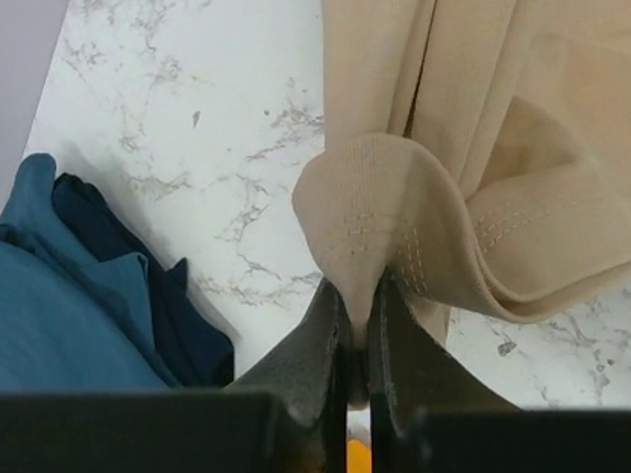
1. Is the camera closer to pixel <196, 302> than to pixel <23, 147>?
Yes
2. If I'm looking through this camera, how far away is pixel <305, 138> (inches)?
The camera is 14.0 in from pixel <305, 138>.
3. Depth estimate for pixel <290, 237>, please. I need it in inches.
That's 14.6 in.
4. Depth check: which is nearer the camera, pixel <163, 337> or pixel <96, 79>?
Pixel <163, 337>, it seems.
5. Is pixel <335, 199> at less than 10 in from the camera?
Yes
